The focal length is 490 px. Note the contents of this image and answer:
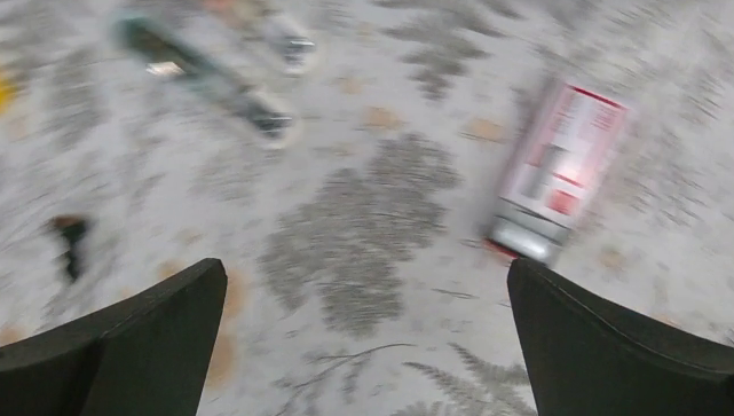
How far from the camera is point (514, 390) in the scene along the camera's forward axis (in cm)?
25.6

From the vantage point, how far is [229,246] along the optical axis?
30.4 centimetres

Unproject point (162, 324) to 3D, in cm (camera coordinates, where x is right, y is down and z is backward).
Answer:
(-4.3, 2.5, -10.4)

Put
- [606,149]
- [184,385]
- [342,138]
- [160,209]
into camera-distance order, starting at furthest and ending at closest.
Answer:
[160,209]
[342,138]
[606,149]
[184,385]

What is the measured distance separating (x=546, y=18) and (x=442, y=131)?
0.079 m

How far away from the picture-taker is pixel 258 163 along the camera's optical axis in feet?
0.984

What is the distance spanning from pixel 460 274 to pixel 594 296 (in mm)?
158

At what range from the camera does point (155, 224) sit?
1.050 feet

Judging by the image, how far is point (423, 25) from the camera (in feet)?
0.894

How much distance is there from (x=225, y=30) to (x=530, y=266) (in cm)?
25.3

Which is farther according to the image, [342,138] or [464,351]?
[342,138]

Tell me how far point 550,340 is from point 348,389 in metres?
0.189

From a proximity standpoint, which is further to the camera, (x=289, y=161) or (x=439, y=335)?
(x=289, y=161)

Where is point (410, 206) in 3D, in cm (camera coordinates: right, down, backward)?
(2.4, -0.1, -27.3)

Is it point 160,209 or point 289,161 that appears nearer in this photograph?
point 289,161

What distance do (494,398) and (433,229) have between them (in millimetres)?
94

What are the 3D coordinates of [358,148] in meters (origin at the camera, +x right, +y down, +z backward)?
(-0.004, -0.034, -0.282)

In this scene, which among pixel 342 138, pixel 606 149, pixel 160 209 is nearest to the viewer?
pixel 606 149

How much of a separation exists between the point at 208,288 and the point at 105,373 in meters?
0.051

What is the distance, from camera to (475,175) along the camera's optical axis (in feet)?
0.863

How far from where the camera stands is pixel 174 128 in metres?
0.317

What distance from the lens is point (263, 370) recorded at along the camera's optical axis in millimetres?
296

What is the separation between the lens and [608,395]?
8.7 cm
